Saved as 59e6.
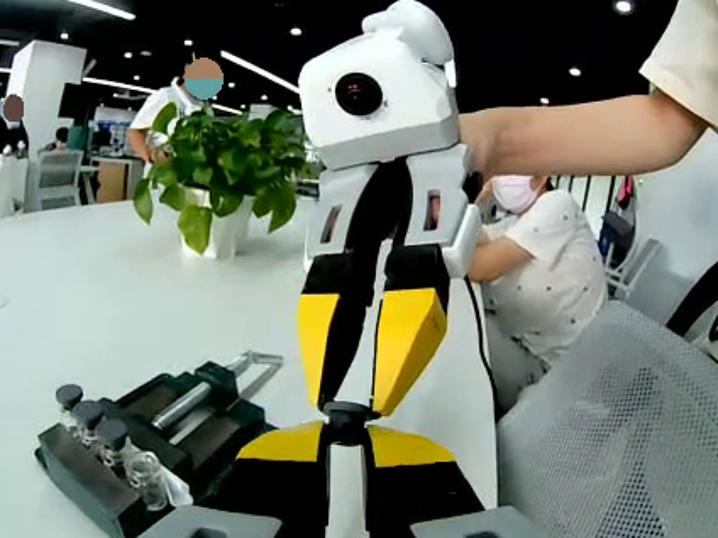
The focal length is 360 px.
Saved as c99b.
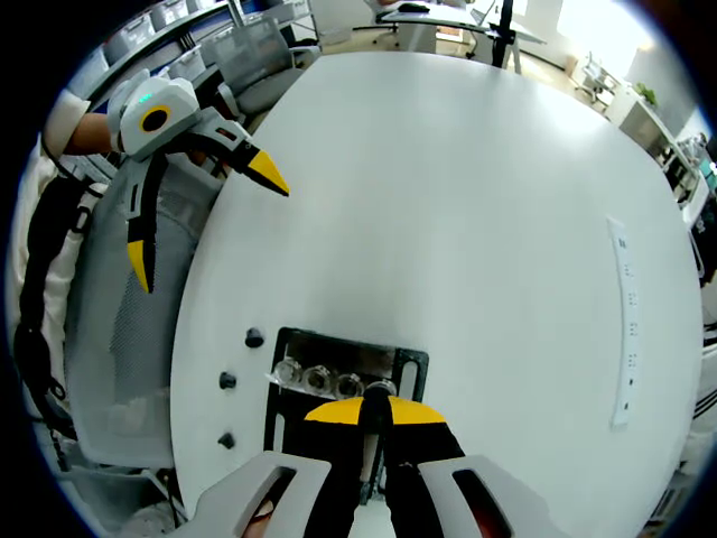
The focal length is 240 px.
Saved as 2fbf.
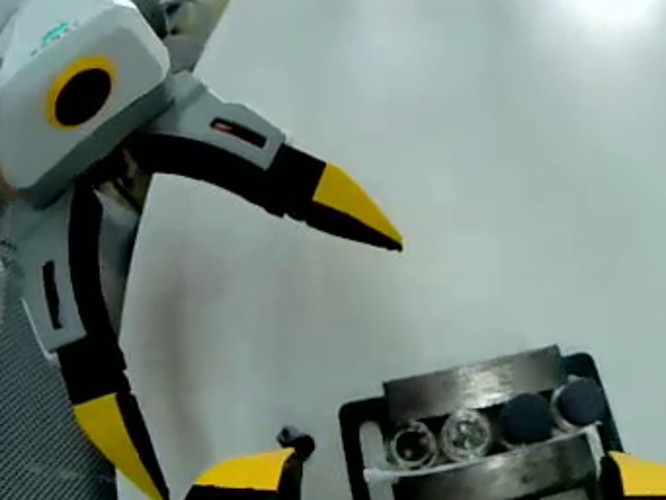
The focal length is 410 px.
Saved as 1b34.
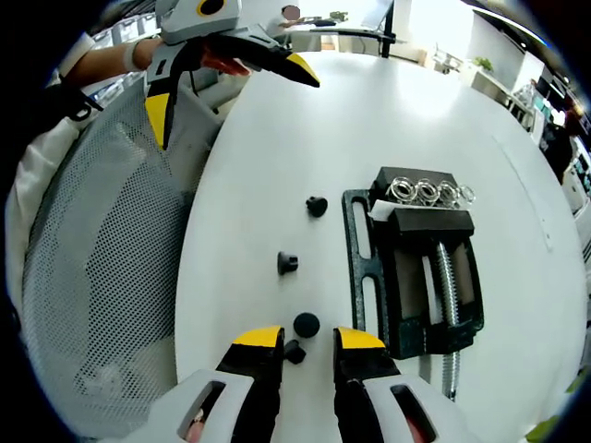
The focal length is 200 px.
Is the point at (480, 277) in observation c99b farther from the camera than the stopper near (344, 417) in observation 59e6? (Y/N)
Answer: Y
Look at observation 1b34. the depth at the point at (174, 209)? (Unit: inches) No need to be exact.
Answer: 8 inches
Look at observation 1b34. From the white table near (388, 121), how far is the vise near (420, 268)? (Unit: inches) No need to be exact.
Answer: 9 inches
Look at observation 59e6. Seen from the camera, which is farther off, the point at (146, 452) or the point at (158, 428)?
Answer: the point at (158, 428)
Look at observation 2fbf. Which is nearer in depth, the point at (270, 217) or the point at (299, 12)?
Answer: the point at (270, 217)
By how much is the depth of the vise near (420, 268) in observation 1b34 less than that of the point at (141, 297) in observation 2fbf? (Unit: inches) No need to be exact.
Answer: 6 inches
